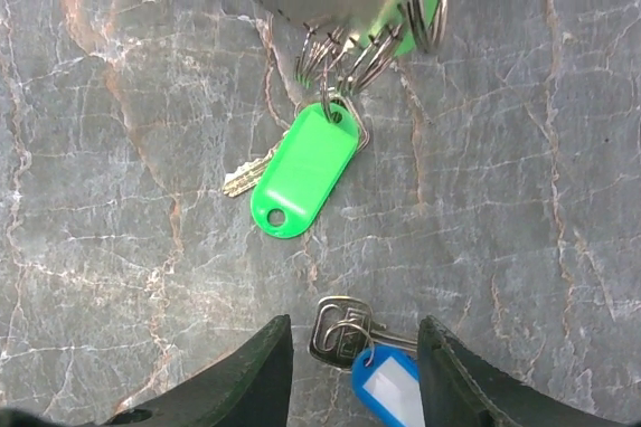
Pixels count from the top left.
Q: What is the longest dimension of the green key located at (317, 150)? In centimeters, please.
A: 5.0 centimetres
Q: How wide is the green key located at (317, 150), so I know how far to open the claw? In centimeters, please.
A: 2.1 centimetres
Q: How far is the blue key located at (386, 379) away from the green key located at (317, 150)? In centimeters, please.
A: 8.2 centimetres
